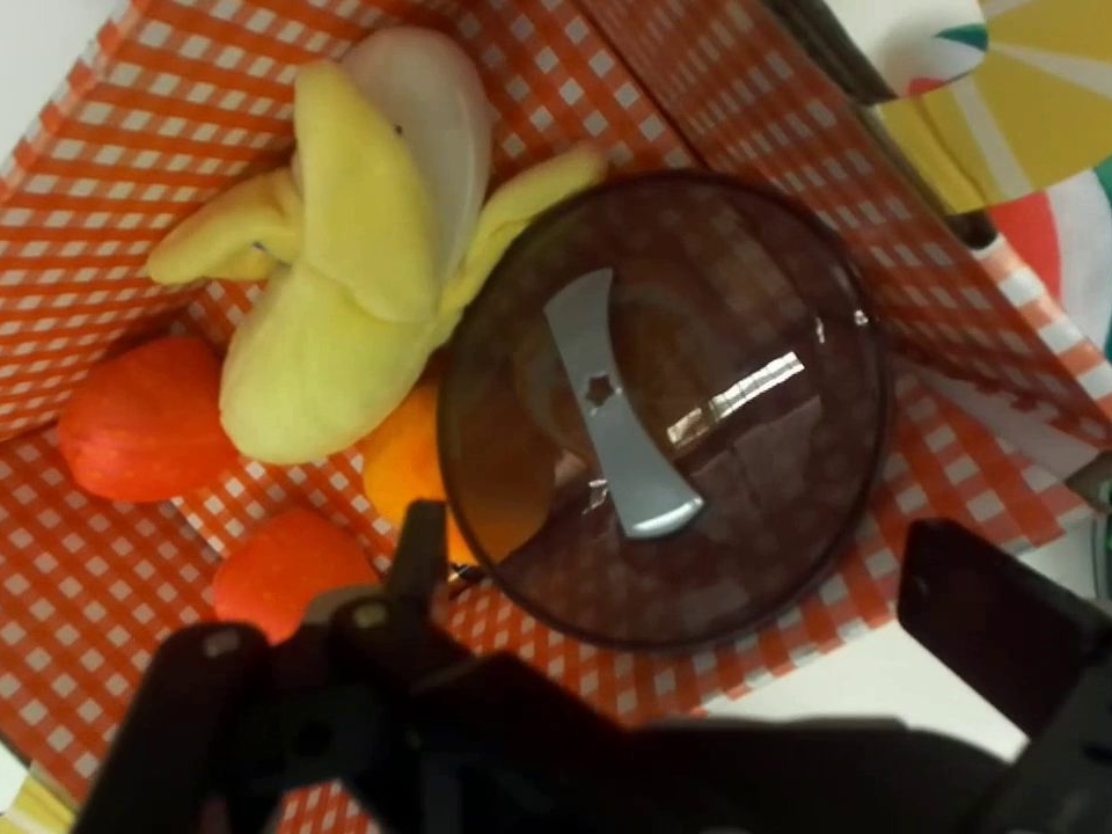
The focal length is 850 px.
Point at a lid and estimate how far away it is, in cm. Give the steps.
Position in the image: (666, 407)
Edge pixels: (607, 644), (720, 177)
Size in the image = √((720 - 607)² + (644 - 177)²) = 480 px
Actual size ≈ 10.9 cm
Depth = focal length × actual size / size in the image = 850 × 10.9 / 480 = 19.3 cm
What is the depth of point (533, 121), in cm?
23.0
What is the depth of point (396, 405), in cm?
23.5
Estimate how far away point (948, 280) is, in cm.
15.0
